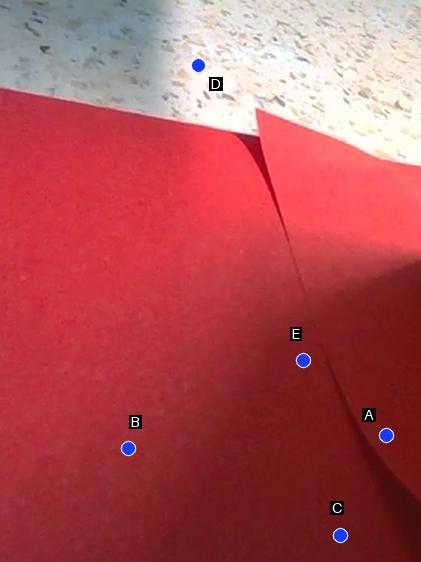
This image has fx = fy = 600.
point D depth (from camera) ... 0.112 metres
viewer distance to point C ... 0.053 metres
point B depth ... 0.052 metres
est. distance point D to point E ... 0.069 metres
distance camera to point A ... 0.062 metres
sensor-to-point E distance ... 0.066 metres
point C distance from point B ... 0.020 metres
